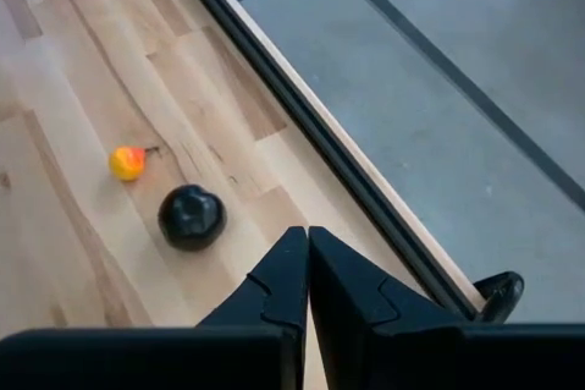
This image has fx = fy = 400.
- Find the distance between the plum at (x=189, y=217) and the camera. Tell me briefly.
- The plum at (x=189, y=217) sits 33 cm from the camera.
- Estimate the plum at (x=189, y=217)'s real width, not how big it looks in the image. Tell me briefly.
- A grasp on the plum at (x=189, y=217) requires a jaw opening of about 6 cm.
